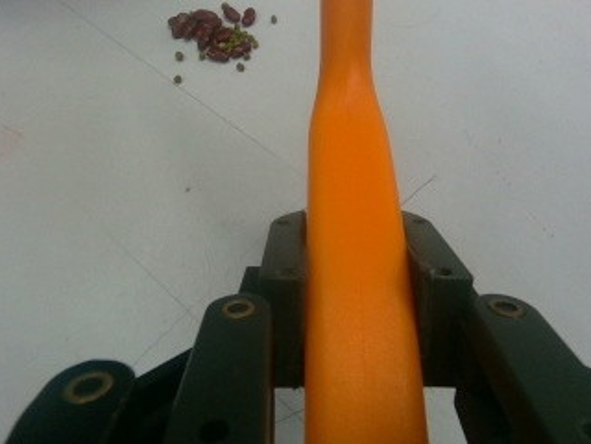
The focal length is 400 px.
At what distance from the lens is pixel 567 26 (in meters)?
0.277

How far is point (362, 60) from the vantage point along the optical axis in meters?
0.125

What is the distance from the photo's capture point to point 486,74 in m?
0.256

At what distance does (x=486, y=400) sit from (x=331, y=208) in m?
0.049

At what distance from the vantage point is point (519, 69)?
0.846 ft

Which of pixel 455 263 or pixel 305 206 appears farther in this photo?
pixel 305 206

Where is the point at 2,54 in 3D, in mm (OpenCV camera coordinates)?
(-193, -110, 271)

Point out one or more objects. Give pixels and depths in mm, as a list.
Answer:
- orange brush handle [355, 230]: 90 mm

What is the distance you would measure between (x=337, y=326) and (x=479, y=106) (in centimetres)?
21.8

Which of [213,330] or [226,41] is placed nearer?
[213,330]

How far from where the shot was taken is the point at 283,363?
7.8cm

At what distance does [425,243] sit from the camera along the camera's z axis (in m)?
0.088

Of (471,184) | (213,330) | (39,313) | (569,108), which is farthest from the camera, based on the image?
(569,108)

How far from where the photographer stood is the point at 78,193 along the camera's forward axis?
22.1 centimetres

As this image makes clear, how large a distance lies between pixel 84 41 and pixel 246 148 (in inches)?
5.78

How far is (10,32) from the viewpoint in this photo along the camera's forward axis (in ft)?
0.923

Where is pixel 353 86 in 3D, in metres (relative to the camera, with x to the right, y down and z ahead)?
(0.018, -0.042, 0.123)

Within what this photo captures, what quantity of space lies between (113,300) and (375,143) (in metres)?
0.149
